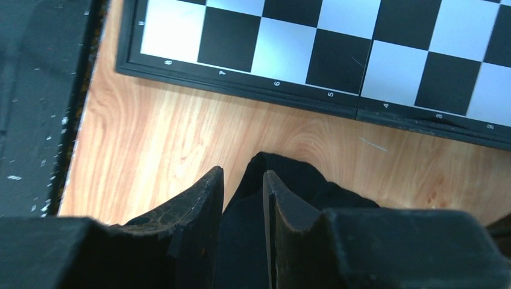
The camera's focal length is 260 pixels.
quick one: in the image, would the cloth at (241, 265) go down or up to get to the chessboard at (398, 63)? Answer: up
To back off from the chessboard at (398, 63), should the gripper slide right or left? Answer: left
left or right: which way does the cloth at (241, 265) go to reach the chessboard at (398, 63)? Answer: right
